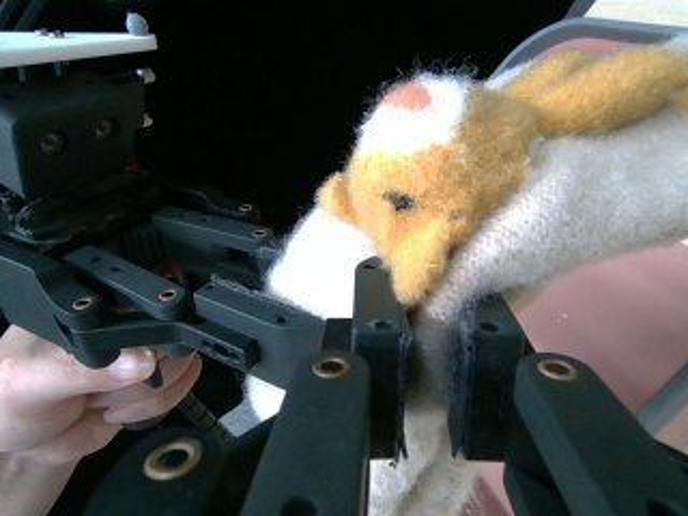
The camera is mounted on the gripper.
Looking at the point at x=439, y=198 and the point at x=263, y=119, what sits nearer the lens is the point at x=439, y=198.
As the crow flies, the point at x=76, y=91 to the point at x=439, y=198 is 0.141 metres.
From the viewpoint of this photo, the point at x=684, y=207 is 0.086 metres away.
Comparing the point at x=26, y=276 with the point at x=252, y=213, the object at greater depth is the point at x=252, y=213.
The estimated depth of the point at x=76, y=91 from the camera is 0.165 metres.
The point at x=216, y=239 lies at roughly 0.172 metres from the camera.
The straight-line distance between the point at x=216, y=239 and the point at x=684, y=207 is 0.141 metres.
